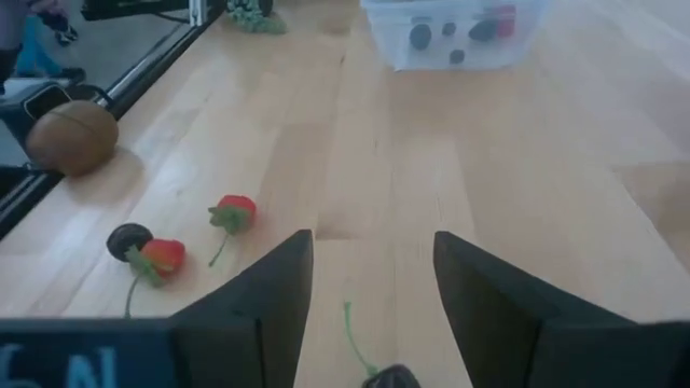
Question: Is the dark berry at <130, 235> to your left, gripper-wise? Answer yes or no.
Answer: Yes.

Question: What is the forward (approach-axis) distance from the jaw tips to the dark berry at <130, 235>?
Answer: 8.7 cm.

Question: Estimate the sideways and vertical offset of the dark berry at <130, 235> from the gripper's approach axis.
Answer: Left 13.8 cm, down 4.0 cm.

